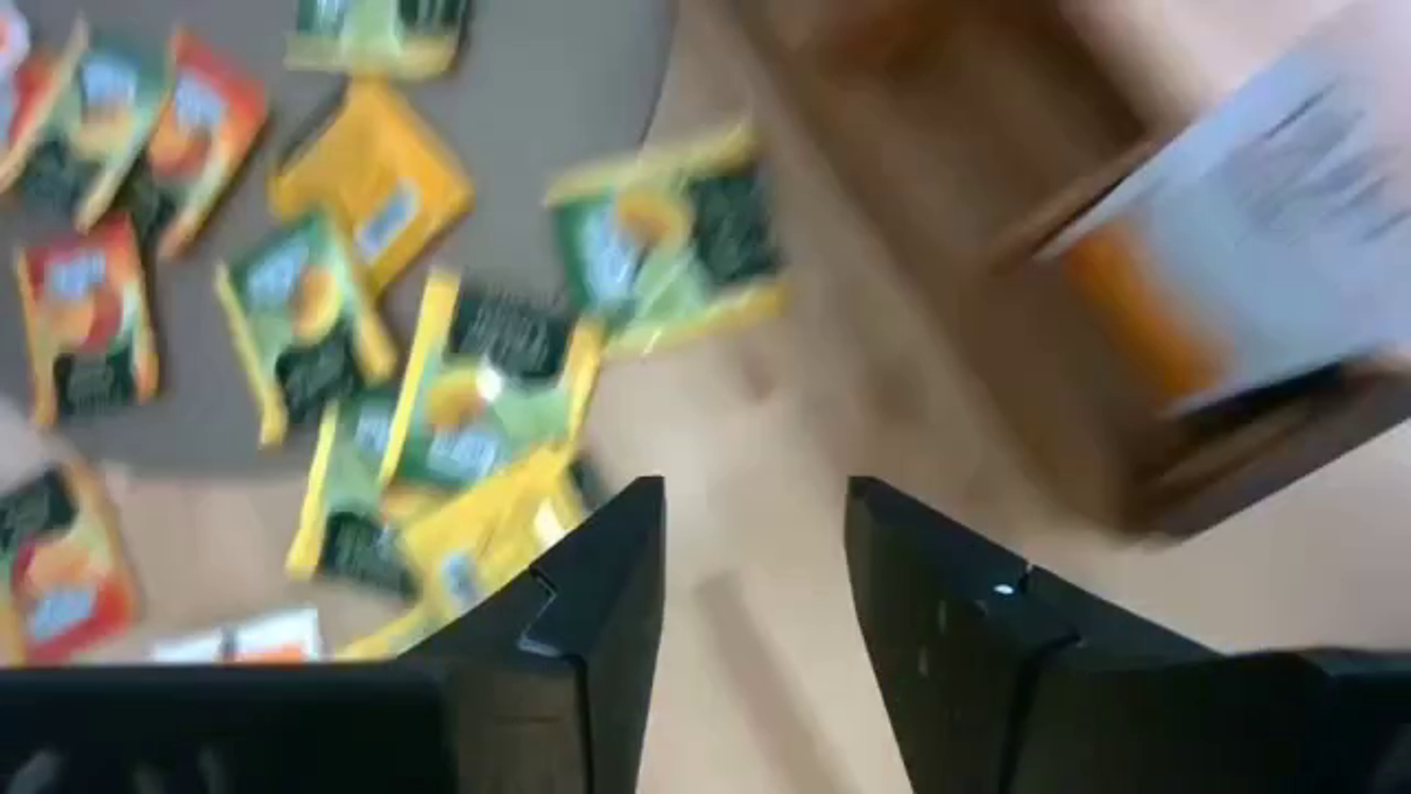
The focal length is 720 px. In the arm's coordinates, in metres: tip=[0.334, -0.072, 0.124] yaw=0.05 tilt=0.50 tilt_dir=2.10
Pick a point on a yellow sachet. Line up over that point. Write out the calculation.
Yellow sachet: at (375, 168)
Spot straight below the gripper: (833, 483)
Gap right in the image ~ -0.168 m
Gap up in the image ~ 0.118 m
Image right, in the arm's axes = (cos(yaw), sin(yaw)) = (cos(0.05), sin(0.05)) = (0.999, 0.050)
Image up, in the arm's axes = (-sin(yaw), cos(yaw)) = (-0.050, 0.999)
Move = gap right * image right + gap up * image up = -0.168 * (0.999, 0.050) + 0.118 * (-0.050, 0.999) = (-0.174, 0.109) m
New position = tip + move = (0.334, -0.072) + (-0.174, 0.109) = (0.160, 0.037) m
Distance to move = sqrt((-0.174)**2 + 0.109**2) = 0.205 m
Lined up before moving (within 0.02 m)? 0.205 >= 0.02, so no
